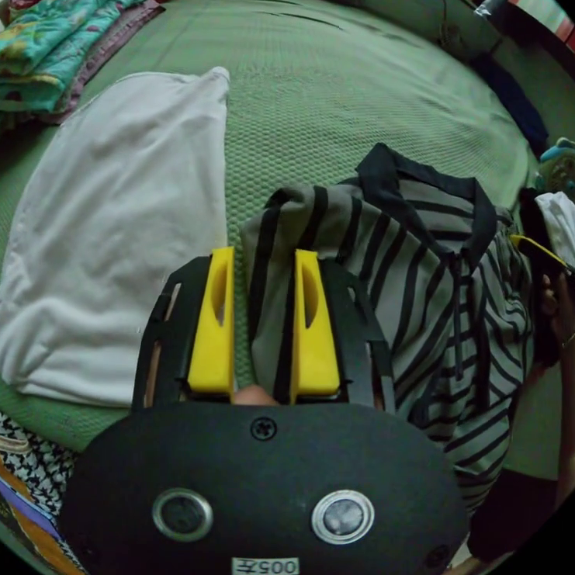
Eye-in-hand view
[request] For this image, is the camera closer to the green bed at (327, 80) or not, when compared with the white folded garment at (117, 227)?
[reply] No
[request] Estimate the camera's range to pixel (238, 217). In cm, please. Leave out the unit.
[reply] 21.1
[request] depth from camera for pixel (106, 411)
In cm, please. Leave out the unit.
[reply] 17.0
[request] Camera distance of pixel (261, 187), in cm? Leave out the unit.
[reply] 21.8
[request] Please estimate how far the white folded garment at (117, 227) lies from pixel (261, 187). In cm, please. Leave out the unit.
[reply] 16.2
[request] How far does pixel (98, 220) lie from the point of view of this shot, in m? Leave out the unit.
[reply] 0.171
